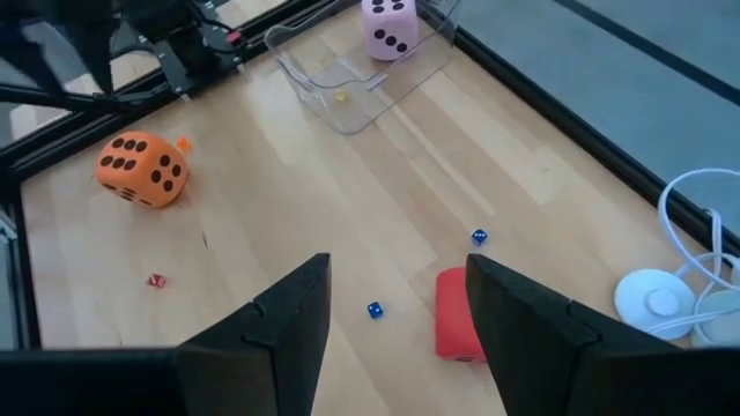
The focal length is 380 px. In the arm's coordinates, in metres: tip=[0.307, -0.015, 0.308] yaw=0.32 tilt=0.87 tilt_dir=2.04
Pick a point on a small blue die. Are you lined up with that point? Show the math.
Small blue die: at (374, 307)
Going straight down, the gripper lands at: (429, 372)
Offset right in the image ≈ -0.057 m
Offset up in the image ≈ 0.066 m
Image right, in the arm's axes = (cos(yaw), sin(yaw)) = (cos(0.32), sin(0.32)) = (0.949, 0.315)
Image up, in the arm's axes = (-sin(yaw), cos(yaw)) = (-0.315, 0.949)
Move = offset right × image right + offset up × image up = -0.057 × (0.949, 0.315) + 0.066 × (-0.315, 0.949) = (-0.075, 0.045) m
Goal = tip + move = (0.307, -0.015) + (-0.075, 0.045) = (0.232, 0.030) m
Distance to move = √((-0.075)² + 0.045²) = 0.087 m
Lined up (within 0.02 m)? 0.087 ≥ 0.02, so no
